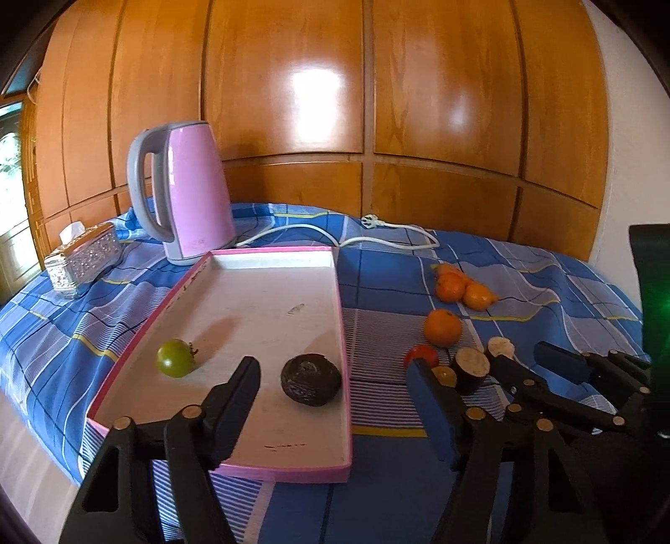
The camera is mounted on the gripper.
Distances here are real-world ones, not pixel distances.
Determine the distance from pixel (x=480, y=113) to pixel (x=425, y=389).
60 cm.
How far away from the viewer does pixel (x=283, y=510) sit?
10 cm.
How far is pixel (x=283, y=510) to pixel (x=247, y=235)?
47 cm.
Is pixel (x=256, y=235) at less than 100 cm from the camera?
Yep.
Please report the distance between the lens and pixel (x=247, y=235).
48 cm.
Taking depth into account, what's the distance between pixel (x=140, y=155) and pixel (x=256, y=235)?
26 cm.
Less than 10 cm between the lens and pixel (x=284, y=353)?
Nope.
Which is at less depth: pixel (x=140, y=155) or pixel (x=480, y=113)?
Pixel (x=140, y=155).
